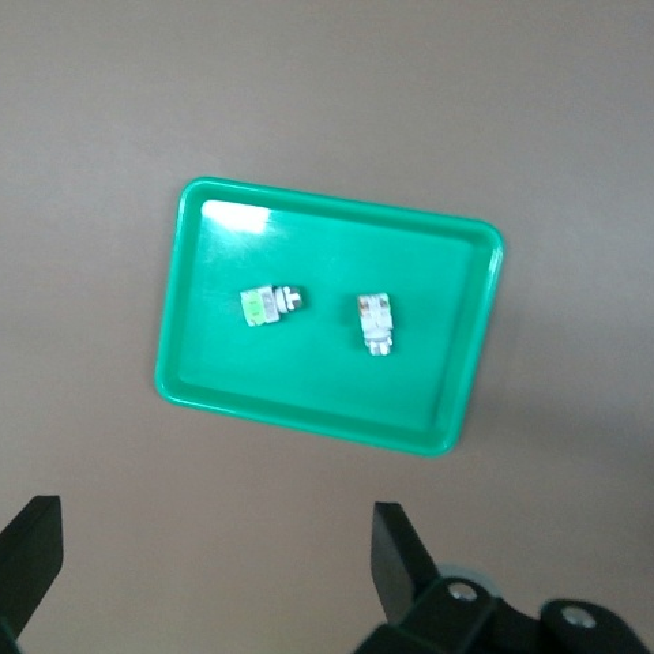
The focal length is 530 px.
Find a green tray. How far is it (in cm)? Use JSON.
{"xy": [303, 371], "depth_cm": 59.7}
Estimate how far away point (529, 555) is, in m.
0.597
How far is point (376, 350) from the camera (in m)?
0.552
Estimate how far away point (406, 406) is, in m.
0.587
